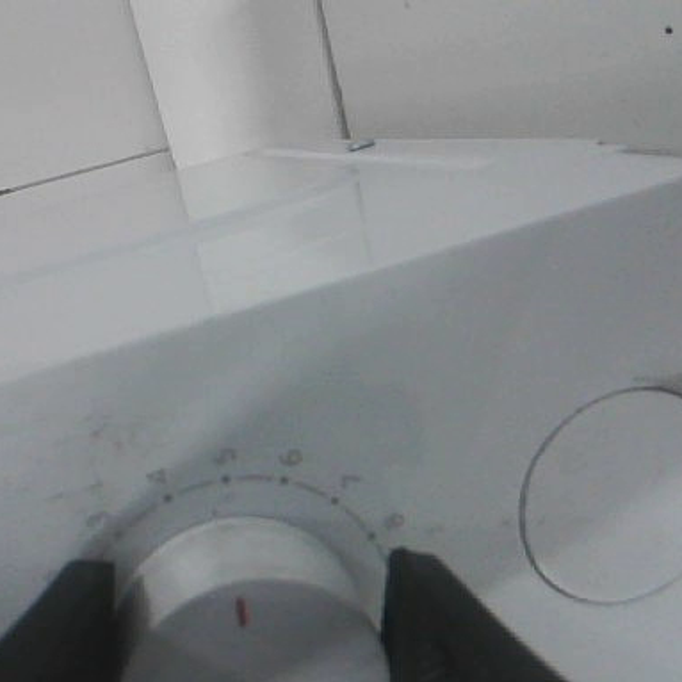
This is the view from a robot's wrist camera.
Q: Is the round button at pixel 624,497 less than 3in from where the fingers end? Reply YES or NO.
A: YES
